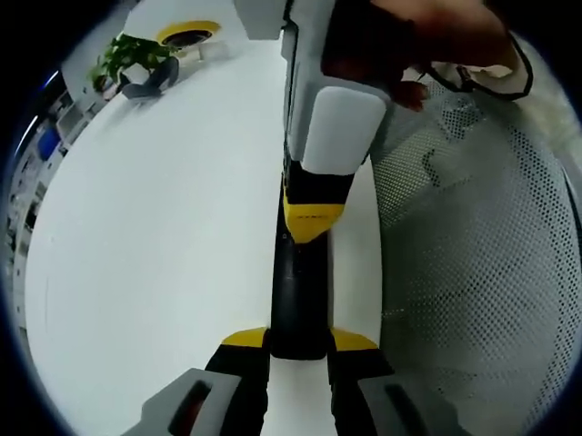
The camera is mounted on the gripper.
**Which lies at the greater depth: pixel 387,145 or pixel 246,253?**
Pixel 387,145

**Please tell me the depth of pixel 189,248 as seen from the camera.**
5.8 inches

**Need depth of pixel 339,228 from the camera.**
6.2 inches

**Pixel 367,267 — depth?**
5.8 inches

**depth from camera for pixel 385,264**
6.3 inches

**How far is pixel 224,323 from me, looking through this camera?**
4.9 inches

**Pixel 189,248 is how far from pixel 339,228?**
5.1 inches

